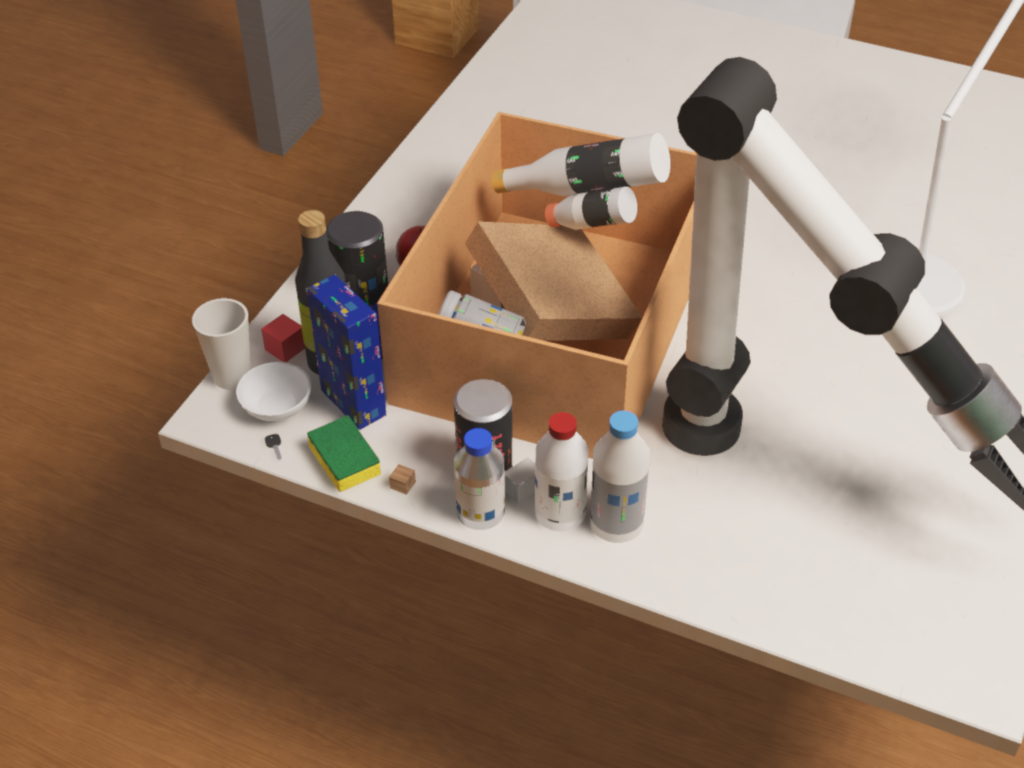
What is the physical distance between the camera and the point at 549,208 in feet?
6.043

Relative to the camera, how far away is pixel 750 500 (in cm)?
167.8

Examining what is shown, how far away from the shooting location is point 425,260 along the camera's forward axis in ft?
5.825

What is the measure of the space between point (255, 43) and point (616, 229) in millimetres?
1254

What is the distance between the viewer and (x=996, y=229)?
2.015 meters

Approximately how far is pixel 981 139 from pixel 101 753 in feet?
5.216

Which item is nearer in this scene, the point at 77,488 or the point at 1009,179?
the point at 1009,179

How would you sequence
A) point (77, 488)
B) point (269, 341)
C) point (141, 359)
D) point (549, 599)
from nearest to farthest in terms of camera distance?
1. point (269, 341)
2. point (549, 599)
3. point (77, 488)
4. point (141, 359)

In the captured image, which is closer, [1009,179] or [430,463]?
[430,463]

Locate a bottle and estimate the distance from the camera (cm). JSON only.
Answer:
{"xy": [561, 475], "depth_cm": 157.8}

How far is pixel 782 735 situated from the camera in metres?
2.142

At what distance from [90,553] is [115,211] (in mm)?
899

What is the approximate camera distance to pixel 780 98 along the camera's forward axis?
7.341 ft

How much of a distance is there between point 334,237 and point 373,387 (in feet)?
0.758

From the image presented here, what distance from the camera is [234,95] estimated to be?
3295mm

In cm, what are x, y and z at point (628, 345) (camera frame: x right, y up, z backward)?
(14.9, 4.9, -185.5)

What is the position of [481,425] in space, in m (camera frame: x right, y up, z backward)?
(-0.034, -0.046, -1.611)

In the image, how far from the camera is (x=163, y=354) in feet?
8.894
